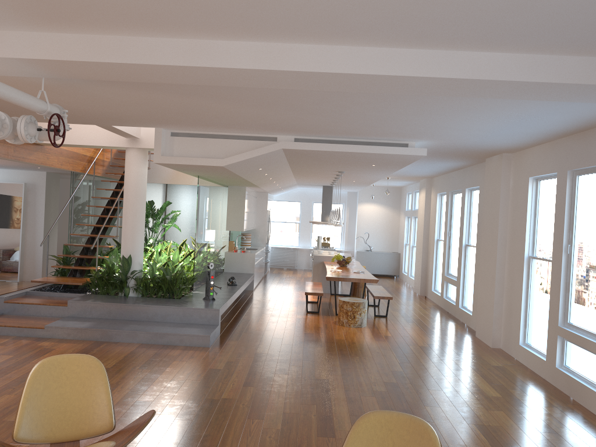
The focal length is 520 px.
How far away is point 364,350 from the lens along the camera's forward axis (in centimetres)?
667

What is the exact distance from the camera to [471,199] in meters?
9.14

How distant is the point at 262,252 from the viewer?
13.1 metres

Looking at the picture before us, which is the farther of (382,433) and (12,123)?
(12,123)

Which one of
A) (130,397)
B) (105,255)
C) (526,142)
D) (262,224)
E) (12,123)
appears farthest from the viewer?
(262,224)

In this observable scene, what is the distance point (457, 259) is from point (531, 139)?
415cm

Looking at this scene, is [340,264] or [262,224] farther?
[262,224]

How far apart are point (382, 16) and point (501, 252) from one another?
5194 millimetres

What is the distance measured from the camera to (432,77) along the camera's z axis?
10.8 feet

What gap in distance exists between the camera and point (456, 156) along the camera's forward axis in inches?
304

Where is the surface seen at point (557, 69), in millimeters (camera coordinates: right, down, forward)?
(1647, -975, 3270)

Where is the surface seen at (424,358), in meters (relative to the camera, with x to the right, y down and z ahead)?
(1.57, 1.68, 6.42)

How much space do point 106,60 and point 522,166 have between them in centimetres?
539

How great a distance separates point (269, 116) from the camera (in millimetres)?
5348

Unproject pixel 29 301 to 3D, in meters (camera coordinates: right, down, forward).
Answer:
(-3.71, 1.08, 7.15)

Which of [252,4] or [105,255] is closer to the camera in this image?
[252,4]

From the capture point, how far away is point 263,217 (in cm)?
1383

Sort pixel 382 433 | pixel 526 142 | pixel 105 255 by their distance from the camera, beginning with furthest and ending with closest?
1. pixel 105 255
2. pixel 526 142
3. pixel 382 433

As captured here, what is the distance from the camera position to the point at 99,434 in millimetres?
3114

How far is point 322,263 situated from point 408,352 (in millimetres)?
4979

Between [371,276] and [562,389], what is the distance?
4005mm

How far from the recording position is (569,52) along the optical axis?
10.5 feet

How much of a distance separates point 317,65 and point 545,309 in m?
4.40
